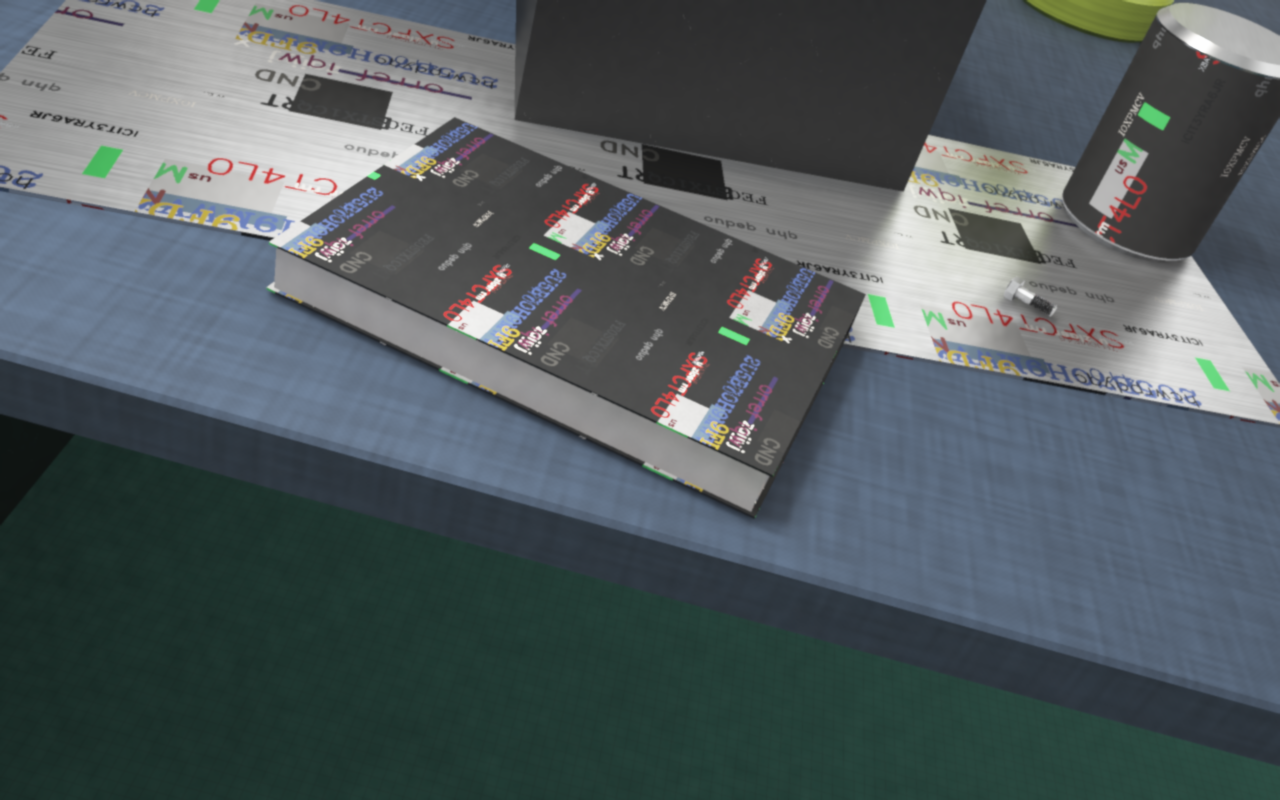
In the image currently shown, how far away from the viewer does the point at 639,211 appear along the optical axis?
0.489m

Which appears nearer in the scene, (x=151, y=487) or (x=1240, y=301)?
(x=1240, y=301)

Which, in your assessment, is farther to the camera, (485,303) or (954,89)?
(954,89)

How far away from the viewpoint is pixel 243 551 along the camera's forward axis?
4.311 ft

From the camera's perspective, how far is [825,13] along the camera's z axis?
21.43 inches

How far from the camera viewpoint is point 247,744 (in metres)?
1.140

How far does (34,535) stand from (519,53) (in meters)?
0.941

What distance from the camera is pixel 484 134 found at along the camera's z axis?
50.7cm

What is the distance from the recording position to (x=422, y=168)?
1.555ft

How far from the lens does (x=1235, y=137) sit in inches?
22.33

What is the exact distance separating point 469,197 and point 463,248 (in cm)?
3.6

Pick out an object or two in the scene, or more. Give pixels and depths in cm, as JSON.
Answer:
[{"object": "bolt", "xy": [1028, 296], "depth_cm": 54.3}, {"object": "can", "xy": [1177, 133], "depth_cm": 57.1}]

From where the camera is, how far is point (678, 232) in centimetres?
48.4

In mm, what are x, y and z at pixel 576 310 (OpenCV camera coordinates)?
(-23, -32, 426)

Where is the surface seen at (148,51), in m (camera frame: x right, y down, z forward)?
(-0.219, -0.155, 0.534)

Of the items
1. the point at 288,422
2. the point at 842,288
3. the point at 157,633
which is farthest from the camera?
the point at 157,633

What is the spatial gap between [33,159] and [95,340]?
0.358ft

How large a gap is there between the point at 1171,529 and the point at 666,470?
0.650ft
